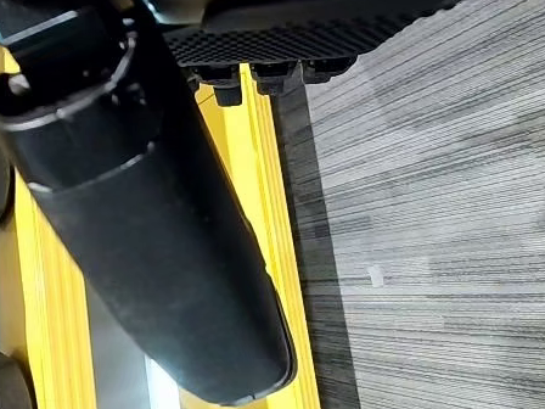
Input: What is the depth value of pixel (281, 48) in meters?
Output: 0.074 m
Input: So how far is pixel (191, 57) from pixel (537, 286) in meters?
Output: 0.698 m
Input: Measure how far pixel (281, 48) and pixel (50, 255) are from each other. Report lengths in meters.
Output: 0.484 m
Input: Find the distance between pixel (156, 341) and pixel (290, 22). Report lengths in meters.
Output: 0.078 m
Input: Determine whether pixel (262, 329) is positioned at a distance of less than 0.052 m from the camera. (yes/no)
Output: no
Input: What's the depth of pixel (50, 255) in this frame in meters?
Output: 0.450 m
